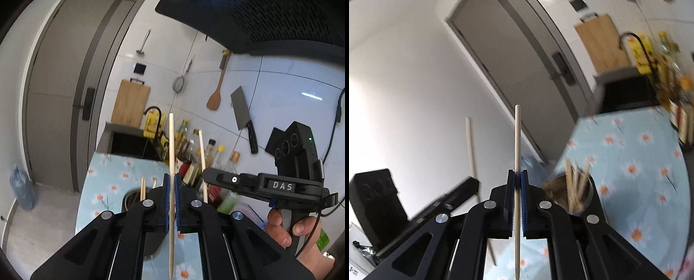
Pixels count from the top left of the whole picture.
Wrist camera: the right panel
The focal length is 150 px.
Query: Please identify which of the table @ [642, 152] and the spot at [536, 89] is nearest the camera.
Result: The table @ [642, 152] is closer to the camera.
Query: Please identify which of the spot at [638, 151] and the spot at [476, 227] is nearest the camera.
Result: The spot at [476, 227] is closer to the camera.
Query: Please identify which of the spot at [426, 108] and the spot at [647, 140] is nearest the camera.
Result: The spot at [647, 140] is closer to the camera.
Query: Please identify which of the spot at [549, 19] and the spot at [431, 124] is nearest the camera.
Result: The spot at [549, 19] is closer to the camera.
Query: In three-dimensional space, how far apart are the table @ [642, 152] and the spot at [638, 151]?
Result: It's about 1.6 cm.
